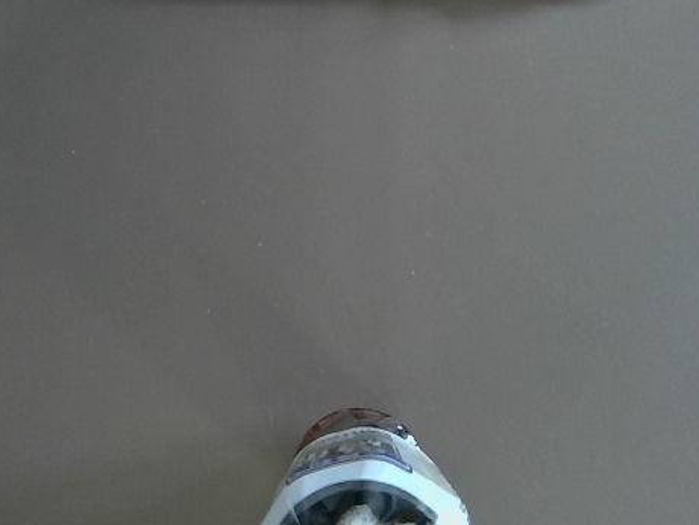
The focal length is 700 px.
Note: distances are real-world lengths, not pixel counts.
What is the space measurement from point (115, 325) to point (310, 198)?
0.414 feet

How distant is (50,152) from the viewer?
0.386 metres

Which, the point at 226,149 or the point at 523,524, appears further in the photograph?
the point at 226,149

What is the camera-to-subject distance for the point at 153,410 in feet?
1.208

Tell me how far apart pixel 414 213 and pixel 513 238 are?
5.3 centimetres

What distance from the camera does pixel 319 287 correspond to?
375 millimetres

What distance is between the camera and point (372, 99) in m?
0.386

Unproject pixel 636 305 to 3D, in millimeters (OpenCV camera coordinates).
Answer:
(147, 22, 371)

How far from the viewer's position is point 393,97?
15.21 inches

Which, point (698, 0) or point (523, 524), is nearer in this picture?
point (523, 524)

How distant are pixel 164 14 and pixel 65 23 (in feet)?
0.192

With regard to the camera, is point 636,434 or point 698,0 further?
point 698,0

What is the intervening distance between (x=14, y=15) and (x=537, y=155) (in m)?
0.309

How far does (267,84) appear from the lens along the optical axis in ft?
1.274

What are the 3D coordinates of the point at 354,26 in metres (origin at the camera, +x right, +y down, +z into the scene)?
(0.002, -0.133, 0.391)

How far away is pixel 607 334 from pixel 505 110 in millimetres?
129

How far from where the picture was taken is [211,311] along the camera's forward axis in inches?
14.74

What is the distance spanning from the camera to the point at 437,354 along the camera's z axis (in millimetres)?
370

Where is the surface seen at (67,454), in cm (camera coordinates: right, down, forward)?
(-14.9, 10.2, 36.6)

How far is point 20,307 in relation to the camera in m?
0.376

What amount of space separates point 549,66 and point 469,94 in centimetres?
4.6
